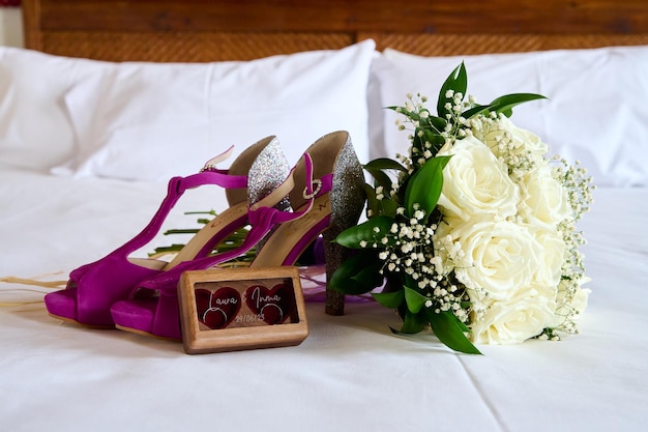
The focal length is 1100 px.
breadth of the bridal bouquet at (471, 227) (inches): 10
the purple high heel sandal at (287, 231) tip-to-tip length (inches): 11
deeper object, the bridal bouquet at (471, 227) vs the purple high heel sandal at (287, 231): purple high heel sandal
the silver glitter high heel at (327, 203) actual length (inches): 7
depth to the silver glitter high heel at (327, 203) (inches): 44
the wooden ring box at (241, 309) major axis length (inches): 4
